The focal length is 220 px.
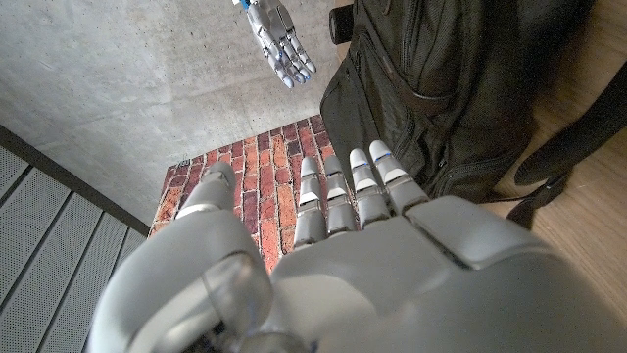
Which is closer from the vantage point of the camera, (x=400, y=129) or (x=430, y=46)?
(x=430, y=46)

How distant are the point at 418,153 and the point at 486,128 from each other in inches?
3.25

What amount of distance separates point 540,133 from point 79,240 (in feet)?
5.961

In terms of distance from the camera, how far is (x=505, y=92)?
0.605ft

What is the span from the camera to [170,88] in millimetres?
1004

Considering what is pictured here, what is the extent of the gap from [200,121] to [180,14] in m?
0.437

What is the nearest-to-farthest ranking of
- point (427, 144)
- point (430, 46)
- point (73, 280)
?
point (430, 46) → point (427, 144) → point (73, 280)

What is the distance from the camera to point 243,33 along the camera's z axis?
90.6cm

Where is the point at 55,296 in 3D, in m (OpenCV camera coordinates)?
(-1.200, 0.498, 1.035)

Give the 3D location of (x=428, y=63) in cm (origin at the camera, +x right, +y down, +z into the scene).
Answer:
(10.0, -9.1, 18.2)

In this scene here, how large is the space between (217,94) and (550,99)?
3.718ft

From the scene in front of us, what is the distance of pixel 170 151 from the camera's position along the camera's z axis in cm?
123.8

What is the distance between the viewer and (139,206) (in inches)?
59.07

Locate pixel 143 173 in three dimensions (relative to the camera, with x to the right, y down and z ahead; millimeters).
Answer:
(-990, -50, 1308)

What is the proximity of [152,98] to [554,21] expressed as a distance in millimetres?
1279

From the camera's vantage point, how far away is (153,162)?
49.97 inches

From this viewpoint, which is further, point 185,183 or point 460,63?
point 185,183

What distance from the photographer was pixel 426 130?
258mm

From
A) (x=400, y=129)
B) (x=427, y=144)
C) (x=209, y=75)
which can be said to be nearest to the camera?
(x=427, y=144)

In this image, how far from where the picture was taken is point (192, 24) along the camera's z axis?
0.853 m

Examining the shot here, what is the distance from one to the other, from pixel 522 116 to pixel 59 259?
5.699 feet

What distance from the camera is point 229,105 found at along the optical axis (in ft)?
3.635
